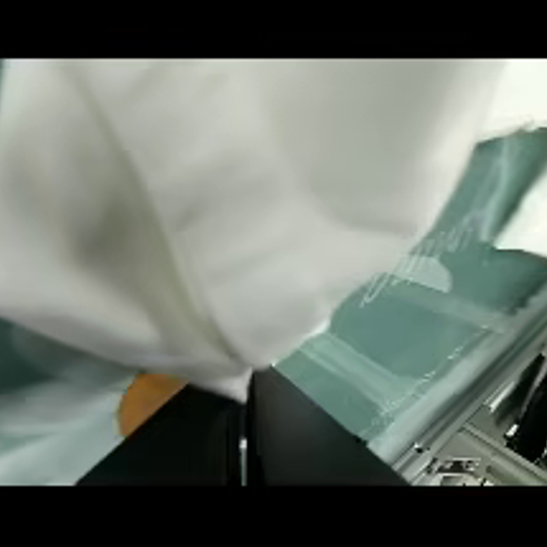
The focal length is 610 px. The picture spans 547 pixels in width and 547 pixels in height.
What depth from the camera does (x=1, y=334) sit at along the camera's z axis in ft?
0.384

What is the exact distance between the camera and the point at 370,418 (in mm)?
321

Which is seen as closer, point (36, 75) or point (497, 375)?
point (36, 75)

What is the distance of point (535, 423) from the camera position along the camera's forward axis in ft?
1.971

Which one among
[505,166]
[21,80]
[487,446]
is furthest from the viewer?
[487,446]

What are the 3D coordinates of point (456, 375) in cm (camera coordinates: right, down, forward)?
(12.4, 6.9, 41.7)

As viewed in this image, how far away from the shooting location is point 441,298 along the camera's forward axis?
31.5cm

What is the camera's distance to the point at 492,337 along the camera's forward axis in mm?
441

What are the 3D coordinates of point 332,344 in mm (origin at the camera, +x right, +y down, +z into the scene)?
(23, 28, 242)

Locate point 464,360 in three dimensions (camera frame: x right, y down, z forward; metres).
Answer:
(0.127, 0.058, 0.412)

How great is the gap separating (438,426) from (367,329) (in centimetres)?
21.8

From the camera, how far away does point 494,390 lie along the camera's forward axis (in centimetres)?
51.1

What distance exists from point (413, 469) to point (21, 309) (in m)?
0.367

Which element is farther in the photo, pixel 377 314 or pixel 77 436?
pixel 377 314

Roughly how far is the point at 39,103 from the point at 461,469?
427 mm

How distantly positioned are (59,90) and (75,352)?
0.057 metres

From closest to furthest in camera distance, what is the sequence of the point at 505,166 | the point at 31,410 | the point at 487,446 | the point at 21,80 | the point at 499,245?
the point at 21,80 → the point at 31,410 → the point at 505,166 → the point at 499,245 → the point at 487,446

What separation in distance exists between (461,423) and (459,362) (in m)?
0.083

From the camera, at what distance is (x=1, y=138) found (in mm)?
102

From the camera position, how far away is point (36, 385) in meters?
0.130

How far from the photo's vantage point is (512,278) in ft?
1.317

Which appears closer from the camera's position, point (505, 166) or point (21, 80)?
point (21, 80)

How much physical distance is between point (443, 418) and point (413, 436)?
0.049 m
